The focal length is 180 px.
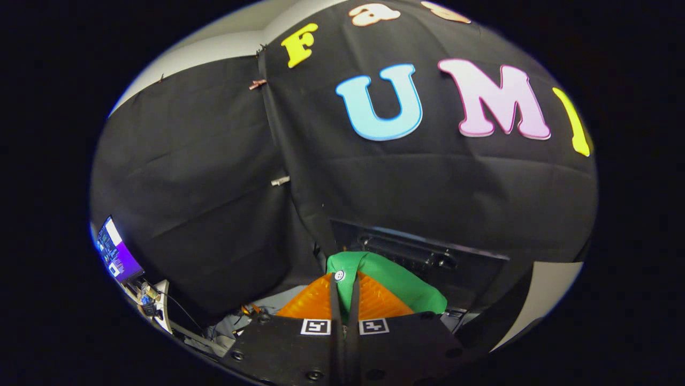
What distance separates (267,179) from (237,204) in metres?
0.238

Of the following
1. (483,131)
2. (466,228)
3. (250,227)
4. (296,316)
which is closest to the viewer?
(296,316)

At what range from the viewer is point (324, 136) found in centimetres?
72.6

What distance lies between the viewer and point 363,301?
9.3cm

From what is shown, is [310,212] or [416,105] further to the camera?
[310,212]

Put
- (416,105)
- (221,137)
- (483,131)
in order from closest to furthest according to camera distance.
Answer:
1. (483,131)
2. (416,105)
3. (221,137)

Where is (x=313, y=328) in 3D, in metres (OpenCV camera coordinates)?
(-0.016, 0.069, 0.060)

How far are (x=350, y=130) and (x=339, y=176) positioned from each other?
24.6cm

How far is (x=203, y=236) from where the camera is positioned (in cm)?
68.3

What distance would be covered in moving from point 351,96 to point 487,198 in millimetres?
644

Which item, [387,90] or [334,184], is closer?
[387,90]

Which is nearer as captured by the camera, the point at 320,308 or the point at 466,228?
the point at 320,308

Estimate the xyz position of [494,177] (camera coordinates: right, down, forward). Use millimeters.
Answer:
(469, -82, 406)

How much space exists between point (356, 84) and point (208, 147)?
2.580 feet

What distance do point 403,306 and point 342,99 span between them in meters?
0.730

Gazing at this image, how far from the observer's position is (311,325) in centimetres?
6.2

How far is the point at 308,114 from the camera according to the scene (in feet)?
2.331

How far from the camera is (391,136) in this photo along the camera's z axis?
1.851ft

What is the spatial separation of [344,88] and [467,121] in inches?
18.34

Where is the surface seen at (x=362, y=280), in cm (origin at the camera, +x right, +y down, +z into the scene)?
(1.2, 7.0, 12.1)

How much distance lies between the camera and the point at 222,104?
65.1cm

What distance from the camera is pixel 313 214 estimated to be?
101.6 centimetres

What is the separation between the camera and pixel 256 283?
0.915m
